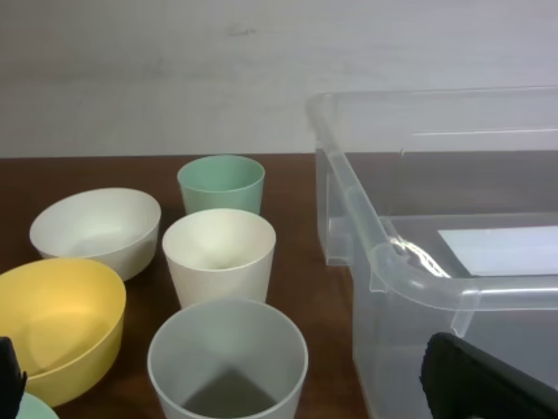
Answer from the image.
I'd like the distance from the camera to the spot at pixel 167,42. It's 55.2 centimetres away.
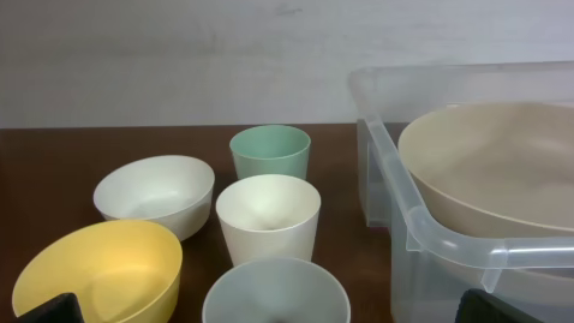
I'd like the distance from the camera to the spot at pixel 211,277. It's 33.8 centimetres away.
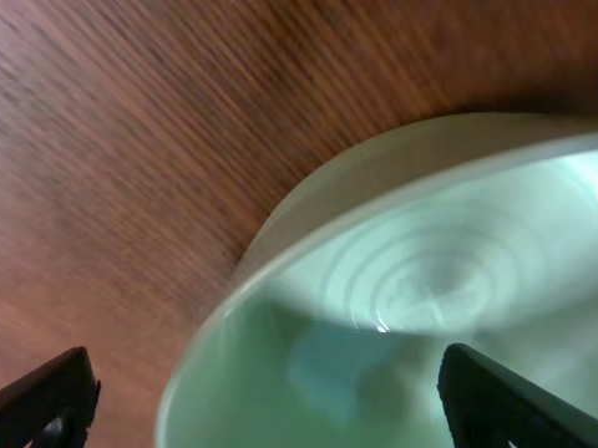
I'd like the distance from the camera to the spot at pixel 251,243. It's 9.7 centimetres away.
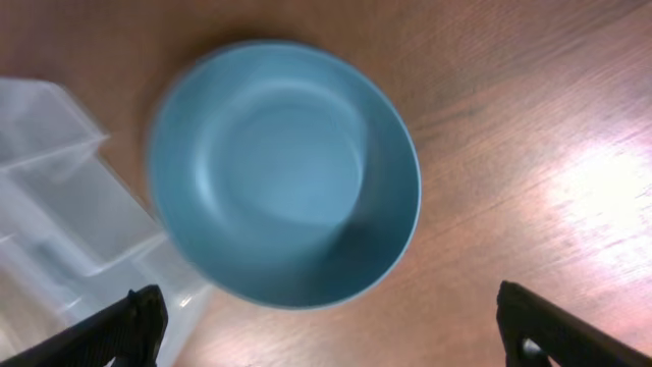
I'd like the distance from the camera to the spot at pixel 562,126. It's 23.9 centimetres away.
